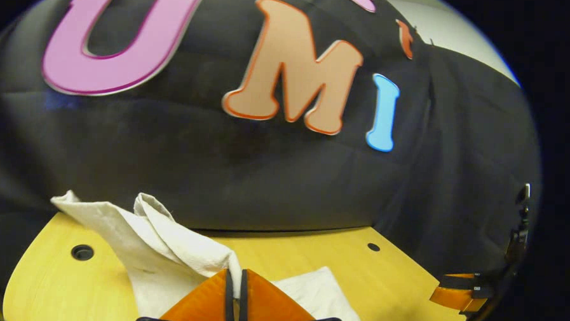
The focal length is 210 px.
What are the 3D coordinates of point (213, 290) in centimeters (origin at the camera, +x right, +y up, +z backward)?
(-3.4, -7.8, -8.1)

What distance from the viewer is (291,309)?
69mm

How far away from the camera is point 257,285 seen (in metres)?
0.094

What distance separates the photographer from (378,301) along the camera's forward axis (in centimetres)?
31.3

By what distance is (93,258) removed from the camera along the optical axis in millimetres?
190

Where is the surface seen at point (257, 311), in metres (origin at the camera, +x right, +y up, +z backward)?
(-0.007, -0.074, -0.065)

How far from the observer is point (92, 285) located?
140mm

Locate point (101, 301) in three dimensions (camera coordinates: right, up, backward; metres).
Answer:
(-0.243, -0.223, -0.125)

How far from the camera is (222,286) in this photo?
8.7 centimetres

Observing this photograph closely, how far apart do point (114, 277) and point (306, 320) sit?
0.329m

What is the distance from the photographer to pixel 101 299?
0.128 m

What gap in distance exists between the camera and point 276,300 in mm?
77

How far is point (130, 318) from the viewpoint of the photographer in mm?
127
